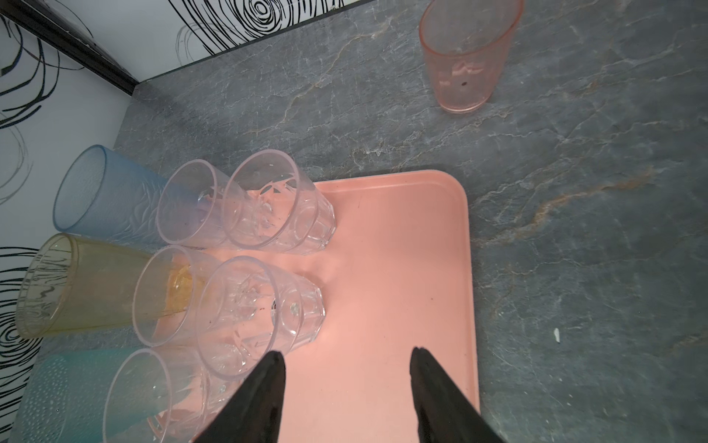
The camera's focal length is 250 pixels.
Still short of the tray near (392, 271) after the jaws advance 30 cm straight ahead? No.
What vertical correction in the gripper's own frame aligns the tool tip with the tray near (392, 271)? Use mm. The gripper should go 63 mm down.
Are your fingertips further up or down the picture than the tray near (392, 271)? In the picture, the fingertips appear further down.
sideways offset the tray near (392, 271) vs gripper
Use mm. Around 47 mm right.
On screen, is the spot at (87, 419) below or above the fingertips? In the frame, the spot at (87, 419) is below the fingertips.
